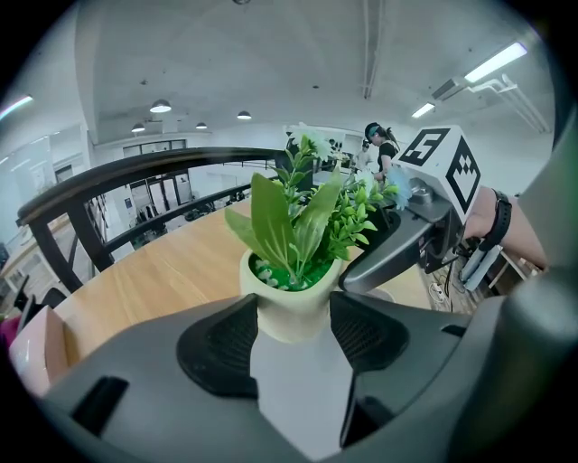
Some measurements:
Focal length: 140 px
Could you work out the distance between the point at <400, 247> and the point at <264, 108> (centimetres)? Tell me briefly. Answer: Taking depth into account, the point at <400, 247> and the point at <264, 108> are 682.6 cm apart.
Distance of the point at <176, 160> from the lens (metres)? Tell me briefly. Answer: The point at <176, 160> lies at roughly 0.382 m from the camera.
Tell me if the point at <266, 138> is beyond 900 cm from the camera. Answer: Nope.
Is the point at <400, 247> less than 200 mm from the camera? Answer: Yep.
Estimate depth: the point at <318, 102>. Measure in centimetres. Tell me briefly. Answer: The camera sees the point at <318, 102> at a depth of 402.5 cm.
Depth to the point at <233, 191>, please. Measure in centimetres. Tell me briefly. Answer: The point at <233, 191> appears at a camera distance of 76.2 cm.
